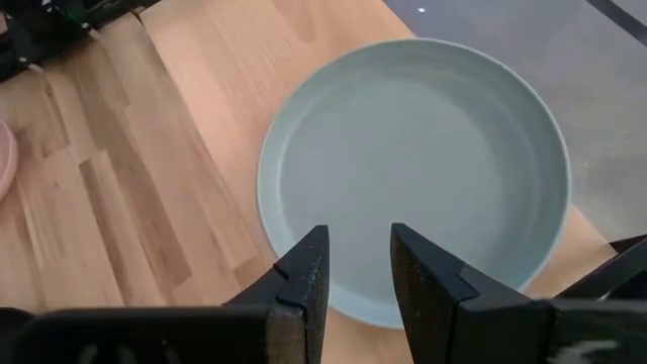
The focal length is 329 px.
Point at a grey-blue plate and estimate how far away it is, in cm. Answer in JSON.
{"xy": [414, 173], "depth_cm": 22.2}
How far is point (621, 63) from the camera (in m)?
1.183
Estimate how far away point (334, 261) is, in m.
0.211
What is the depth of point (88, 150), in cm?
46.2
